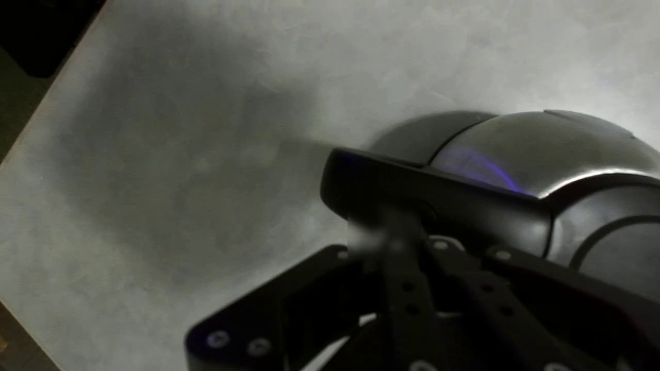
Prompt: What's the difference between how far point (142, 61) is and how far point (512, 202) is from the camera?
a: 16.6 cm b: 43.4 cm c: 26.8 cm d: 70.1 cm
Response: c

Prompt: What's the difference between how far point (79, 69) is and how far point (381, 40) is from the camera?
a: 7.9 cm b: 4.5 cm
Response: a

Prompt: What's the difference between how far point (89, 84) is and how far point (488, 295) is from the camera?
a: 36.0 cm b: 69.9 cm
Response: a

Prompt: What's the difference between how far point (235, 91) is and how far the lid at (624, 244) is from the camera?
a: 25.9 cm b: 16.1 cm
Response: a

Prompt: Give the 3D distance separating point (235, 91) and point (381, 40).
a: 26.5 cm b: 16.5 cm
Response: b

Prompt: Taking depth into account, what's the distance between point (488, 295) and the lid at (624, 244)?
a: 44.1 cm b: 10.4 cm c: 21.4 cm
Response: b

